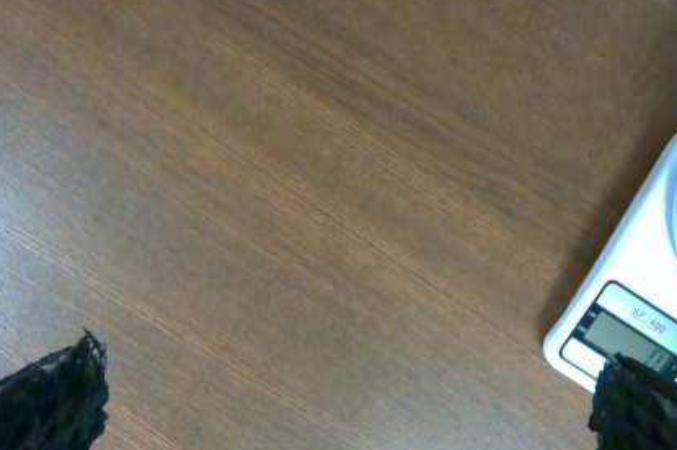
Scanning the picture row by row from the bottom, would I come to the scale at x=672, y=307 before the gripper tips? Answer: No.
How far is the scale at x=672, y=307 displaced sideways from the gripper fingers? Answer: Right 18.3 centimeters.
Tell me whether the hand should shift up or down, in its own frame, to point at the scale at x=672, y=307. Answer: Down.
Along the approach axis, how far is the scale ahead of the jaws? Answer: About 17.7 centimeters.
